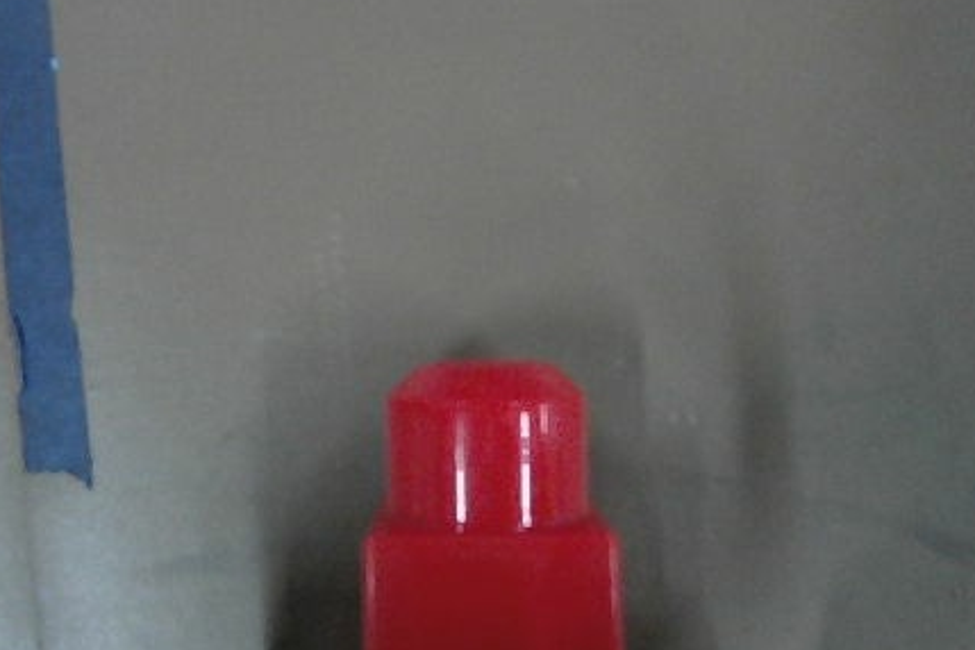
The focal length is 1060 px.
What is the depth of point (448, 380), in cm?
13.5
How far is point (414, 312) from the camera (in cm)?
15.7
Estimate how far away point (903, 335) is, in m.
0.15
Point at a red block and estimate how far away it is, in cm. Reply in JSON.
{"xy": [496, 626], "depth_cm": 12.7}
